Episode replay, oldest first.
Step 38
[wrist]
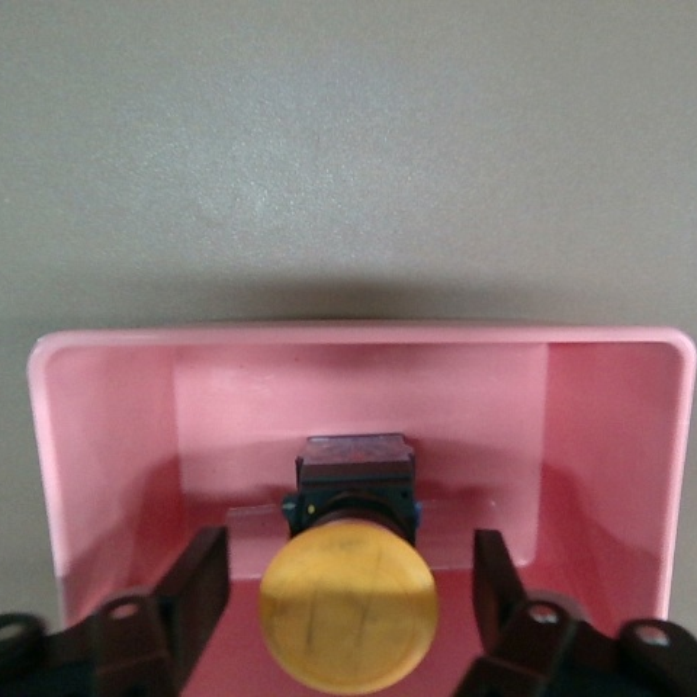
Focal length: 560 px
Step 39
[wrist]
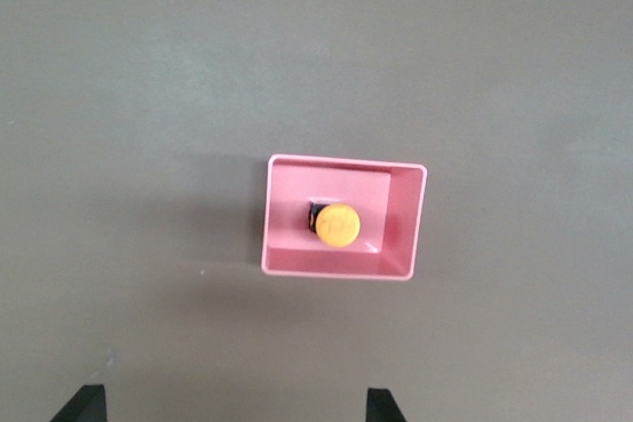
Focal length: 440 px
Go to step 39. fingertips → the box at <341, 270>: 0.28 m
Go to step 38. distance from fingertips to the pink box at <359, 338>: 0.07 m
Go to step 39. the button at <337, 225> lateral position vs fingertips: 0.07 m right
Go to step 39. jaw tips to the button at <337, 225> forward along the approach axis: 0.23 m
